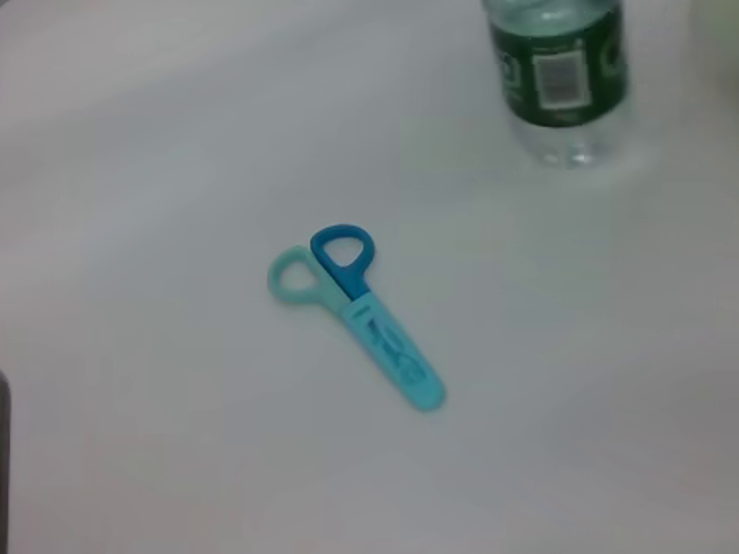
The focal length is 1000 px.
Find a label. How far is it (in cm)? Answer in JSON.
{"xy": [561, 81], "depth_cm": 42.9}
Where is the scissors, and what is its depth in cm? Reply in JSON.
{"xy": [338, 287], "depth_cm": 44.4}
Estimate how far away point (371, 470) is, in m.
0.377
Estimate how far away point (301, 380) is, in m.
0.419
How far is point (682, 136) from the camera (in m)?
0.464
